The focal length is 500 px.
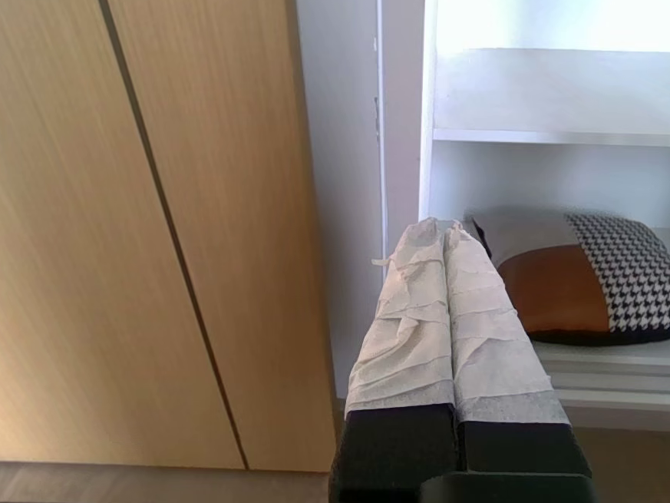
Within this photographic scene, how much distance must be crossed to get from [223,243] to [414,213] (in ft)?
0.854

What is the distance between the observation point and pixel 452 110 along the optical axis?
801 millimetres

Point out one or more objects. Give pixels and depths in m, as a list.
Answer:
- cushion (608, 284): 0.916 m

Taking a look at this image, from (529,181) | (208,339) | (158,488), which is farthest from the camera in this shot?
(529,181)

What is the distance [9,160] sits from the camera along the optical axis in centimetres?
56.8

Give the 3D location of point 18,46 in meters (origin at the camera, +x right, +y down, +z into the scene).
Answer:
(-0.289, -0.188, 0.493)

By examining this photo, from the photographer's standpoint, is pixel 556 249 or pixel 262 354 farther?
pixel 556 249

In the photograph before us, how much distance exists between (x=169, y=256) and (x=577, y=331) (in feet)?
2.363

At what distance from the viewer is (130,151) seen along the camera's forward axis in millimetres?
537

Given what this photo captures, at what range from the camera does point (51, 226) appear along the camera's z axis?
61.4 centimetres

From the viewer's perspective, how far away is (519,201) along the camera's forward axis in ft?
4.277

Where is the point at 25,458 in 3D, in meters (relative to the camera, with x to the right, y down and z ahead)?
(-0.548, 0.369, 0.940)

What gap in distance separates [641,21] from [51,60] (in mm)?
1076

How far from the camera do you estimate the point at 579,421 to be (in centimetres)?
88.8

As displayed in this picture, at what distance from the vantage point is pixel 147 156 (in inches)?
21.20

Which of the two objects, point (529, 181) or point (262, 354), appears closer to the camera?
point (262, 354)

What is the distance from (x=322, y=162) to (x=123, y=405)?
1.640 ft

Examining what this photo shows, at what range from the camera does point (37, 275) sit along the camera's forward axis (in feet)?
2.183
